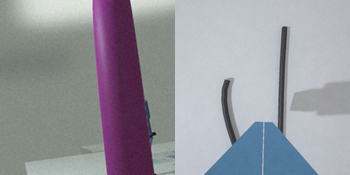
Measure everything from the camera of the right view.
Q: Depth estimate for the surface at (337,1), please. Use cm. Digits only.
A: 15.1
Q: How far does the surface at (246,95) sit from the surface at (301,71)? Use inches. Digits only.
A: 2.7
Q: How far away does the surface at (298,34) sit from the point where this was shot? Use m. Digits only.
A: 0.144
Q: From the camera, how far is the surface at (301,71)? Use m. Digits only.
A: 0.147
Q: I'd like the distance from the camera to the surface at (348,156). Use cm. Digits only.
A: 16.0
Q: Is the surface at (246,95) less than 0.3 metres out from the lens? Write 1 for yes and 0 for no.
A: 1
